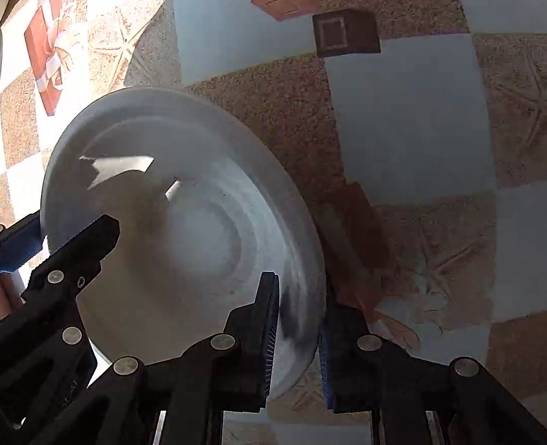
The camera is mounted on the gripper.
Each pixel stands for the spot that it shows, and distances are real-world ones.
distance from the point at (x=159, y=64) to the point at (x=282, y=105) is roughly 2.7 in
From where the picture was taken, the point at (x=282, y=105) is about 5.1 in away.
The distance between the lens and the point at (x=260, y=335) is 3.3 in.
